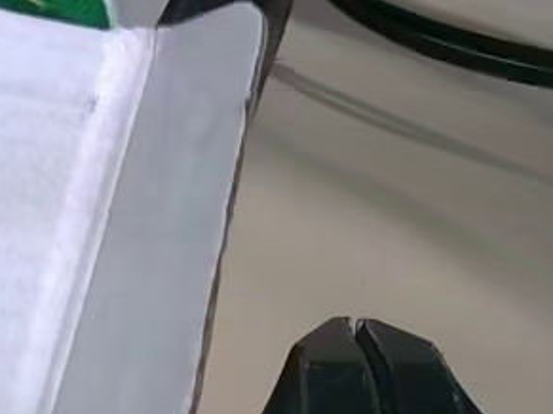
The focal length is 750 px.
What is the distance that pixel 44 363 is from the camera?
0.322ft

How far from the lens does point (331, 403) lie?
6.8 cm

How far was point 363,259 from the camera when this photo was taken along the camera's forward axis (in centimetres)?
20.1

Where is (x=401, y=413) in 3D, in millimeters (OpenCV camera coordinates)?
(12, 19, 67)

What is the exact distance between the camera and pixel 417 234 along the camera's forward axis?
21.3cm

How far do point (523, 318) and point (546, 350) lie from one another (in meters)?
0.01

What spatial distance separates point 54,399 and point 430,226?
144 mm

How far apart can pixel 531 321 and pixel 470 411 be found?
13.4cm

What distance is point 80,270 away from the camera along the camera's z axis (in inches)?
4.14

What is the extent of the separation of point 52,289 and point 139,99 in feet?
0.11

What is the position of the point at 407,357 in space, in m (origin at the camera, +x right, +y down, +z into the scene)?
(0.013, 0.015, 0.074)

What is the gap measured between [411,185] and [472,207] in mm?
20

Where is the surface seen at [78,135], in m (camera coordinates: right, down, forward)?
(-0.030, -0.010, 0.116)

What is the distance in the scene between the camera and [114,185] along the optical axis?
4.41 inches

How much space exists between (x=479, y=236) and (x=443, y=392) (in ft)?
0.51

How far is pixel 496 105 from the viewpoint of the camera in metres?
0.28

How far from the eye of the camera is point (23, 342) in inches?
3.91

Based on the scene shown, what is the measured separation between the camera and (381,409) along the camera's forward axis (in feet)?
0.22
